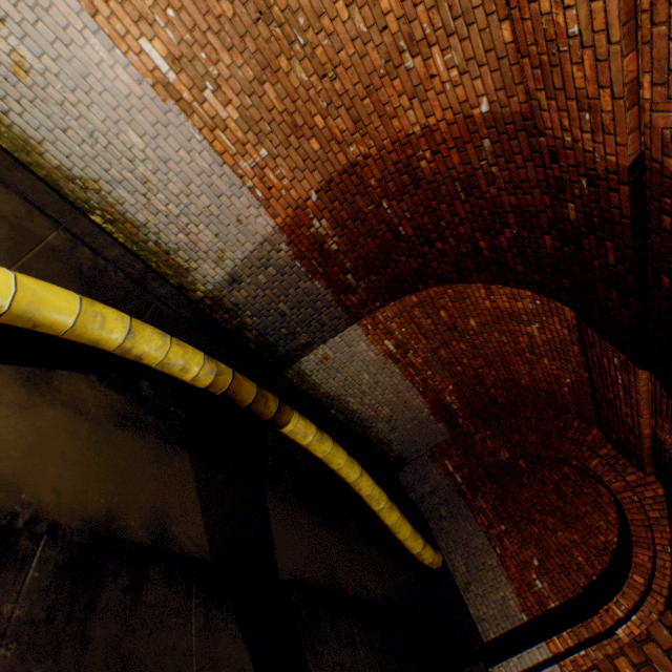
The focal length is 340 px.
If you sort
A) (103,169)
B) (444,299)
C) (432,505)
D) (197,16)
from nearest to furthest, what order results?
1. (197,16)
2. (103,169)
3. (444,299)
4. (432,505)

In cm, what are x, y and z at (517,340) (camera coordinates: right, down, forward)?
(318, 8, 591)

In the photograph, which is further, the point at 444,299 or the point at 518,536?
the point at 518,536

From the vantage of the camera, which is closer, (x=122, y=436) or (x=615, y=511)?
(x=122, y=436)

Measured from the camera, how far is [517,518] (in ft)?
23.9

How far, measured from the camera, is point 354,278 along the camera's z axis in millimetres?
5289

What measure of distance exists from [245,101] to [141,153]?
4.28 ft

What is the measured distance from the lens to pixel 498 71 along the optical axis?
2.83 metres

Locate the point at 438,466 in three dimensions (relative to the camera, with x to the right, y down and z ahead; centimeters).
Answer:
(254, 325, 834)

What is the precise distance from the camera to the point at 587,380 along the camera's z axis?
5.61 meters

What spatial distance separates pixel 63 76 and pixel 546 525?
1019 centimetres

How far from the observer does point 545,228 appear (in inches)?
148

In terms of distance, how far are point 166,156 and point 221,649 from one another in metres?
4.81

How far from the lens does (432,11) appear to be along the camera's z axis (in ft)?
9.15

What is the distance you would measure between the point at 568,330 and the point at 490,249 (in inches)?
68.4

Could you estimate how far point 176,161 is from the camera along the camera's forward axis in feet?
12.8

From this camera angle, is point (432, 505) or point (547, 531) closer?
point (547, 531)

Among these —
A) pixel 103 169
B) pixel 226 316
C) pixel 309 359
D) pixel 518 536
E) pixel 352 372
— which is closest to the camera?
pixel 103 169

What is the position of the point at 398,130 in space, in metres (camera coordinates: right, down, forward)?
(0.70, -2.30, 3.76)

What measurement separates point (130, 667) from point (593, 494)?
26.6ft

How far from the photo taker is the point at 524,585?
6.57m

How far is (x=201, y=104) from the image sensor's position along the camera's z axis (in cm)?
364

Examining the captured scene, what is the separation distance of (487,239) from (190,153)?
3820 mm
